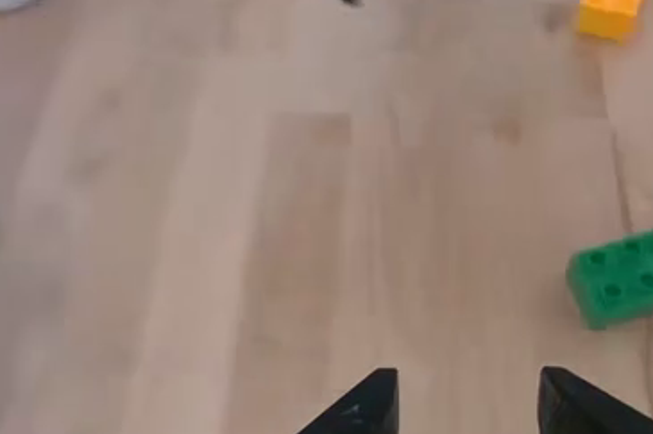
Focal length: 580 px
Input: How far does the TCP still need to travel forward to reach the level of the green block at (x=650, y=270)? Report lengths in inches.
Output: 5.6
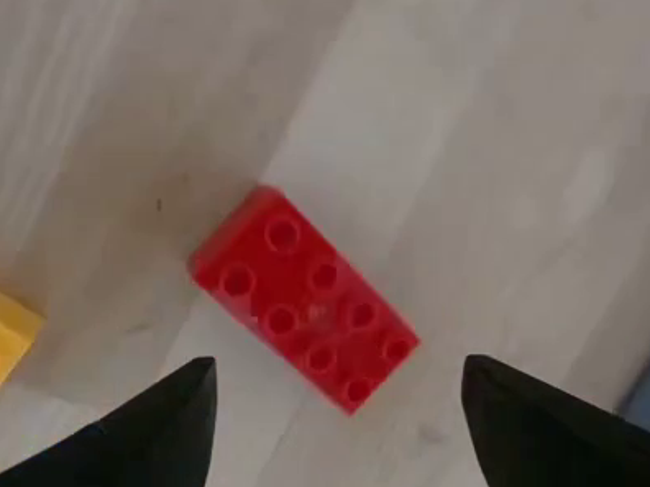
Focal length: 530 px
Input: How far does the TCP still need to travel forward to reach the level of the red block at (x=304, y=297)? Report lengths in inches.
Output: 1.4
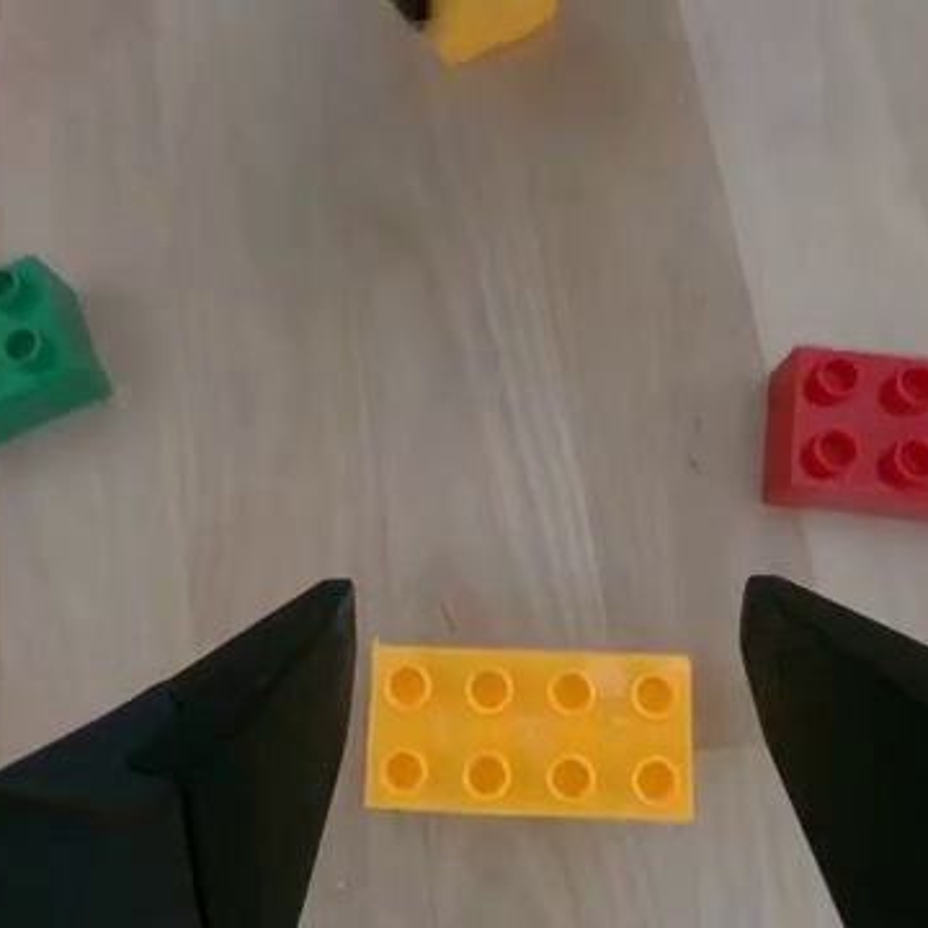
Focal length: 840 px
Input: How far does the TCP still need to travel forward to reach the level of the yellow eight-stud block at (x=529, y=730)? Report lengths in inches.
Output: 1.4
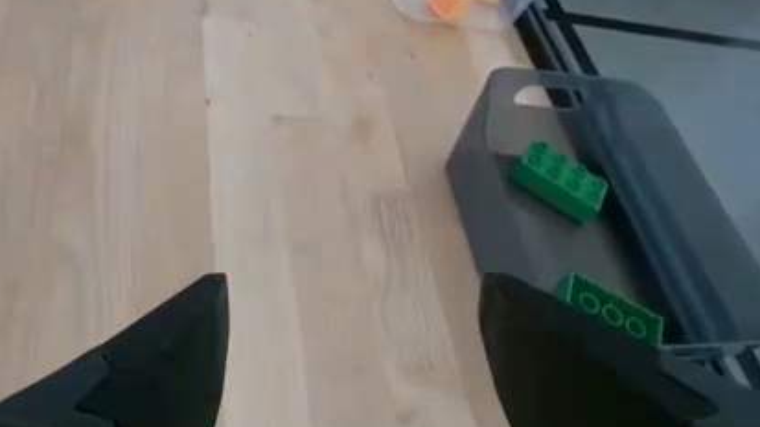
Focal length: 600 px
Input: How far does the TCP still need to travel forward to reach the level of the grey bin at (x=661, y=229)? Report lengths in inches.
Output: 10.8
